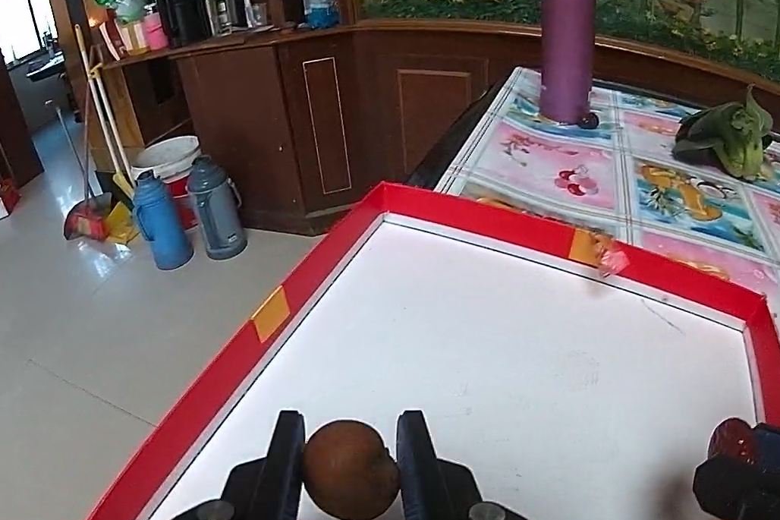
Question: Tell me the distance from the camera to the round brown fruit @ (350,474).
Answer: 10 cm

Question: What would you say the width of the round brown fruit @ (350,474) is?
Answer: 2 cm

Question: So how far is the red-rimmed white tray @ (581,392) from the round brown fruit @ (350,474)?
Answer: 14 cm

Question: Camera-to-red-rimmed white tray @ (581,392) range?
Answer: 20 cm

